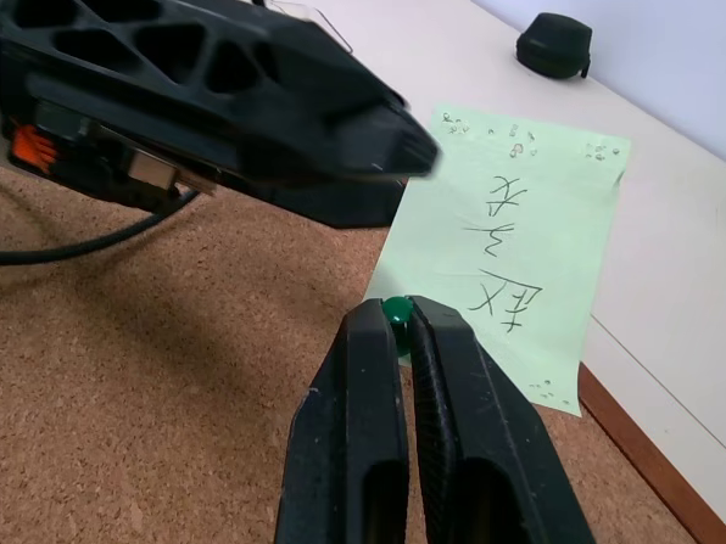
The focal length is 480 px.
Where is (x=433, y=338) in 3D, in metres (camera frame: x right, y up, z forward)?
(0.011, -0.011, 0.078)

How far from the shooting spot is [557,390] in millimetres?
124

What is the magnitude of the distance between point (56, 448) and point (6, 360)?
0.041m

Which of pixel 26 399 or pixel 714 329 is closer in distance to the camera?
pixel 26 399

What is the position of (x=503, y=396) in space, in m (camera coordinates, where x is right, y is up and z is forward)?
(0.020, -0.017, 0.068)

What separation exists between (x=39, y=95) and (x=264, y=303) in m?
0.136

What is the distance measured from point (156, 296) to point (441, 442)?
172 mm

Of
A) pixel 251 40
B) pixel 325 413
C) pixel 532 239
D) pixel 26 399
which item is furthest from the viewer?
pixel 26 399

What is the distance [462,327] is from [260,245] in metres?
0.178

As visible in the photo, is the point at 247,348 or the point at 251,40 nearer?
the point at 251,40

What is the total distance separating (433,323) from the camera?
0.266 feet

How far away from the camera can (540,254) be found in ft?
0.432

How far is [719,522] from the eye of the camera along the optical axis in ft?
0.642

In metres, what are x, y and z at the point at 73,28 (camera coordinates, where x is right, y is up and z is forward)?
(-0.053, 0.045, 0.085)

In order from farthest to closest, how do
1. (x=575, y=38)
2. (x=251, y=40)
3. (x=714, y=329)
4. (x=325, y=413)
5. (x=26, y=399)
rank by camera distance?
1. (x=575, y=38)
2. (x=714, y=329)
3. (x=26, y=399)
4. (x=251, y=40)
5. (x=325, y=413)

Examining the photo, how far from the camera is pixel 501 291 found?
0.129 meters

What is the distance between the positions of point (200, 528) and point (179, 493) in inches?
0.52

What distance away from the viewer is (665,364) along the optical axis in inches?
11.35

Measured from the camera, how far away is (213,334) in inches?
7.77

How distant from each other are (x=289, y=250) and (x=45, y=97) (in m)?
0.159

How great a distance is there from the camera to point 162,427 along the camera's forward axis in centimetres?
16.5

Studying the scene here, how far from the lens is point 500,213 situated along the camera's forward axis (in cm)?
13.4

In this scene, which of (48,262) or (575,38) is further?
(575,38)
